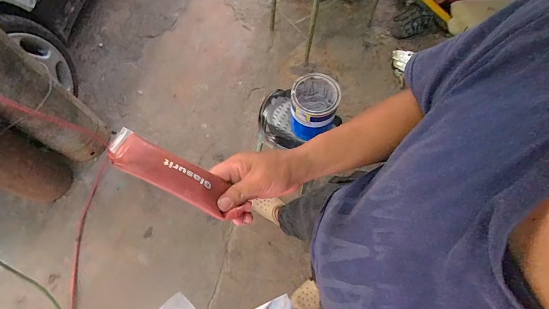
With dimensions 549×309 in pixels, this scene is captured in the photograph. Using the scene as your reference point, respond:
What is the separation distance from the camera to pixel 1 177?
125.4 cm

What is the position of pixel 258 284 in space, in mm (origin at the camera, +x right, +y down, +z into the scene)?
(-70, 580, 1361)

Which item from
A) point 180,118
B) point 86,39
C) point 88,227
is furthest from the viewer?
point 86,39

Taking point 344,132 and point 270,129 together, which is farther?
point 270,129

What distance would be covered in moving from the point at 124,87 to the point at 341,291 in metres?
1.789

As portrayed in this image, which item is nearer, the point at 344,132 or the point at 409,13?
the point at 344,132

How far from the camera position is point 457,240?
0.846ft

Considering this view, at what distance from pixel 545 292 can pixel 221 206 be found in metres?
0.288

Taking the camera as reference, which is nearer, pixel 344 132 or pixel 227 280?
pixel 344 132

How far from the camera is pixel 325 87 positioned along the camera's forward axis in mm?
1096

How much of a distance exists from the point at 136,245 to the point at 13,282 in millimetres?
573

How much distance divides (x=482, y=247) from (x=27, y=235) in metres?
1.894

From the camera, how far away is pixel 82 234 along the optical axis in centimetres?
137.5

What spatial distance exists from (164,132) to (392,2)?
1672 millimetres

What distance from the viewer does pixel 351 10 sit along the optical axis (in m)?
1.978

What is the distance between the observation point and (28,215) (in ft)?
4.997

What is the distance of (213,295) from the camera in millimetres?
1324

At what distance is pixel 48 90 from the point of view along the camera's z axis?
1258mm

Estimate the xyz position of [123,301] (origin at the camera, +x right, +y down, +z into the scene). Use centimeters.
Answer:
(-68.5, 66.9, 138.0)

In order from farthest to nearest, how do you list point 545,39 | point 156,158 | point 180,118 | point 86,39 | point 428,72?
point 86,39 > point 180,118 > point 428,72 > point 156,158 > point 545,39

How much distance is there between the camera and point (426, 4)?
6.774 ft

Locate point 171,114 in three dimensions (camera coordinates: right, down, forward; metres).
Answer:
(-0.568, -0.222, 1.674)

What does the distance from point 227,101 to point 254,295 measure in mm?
1024
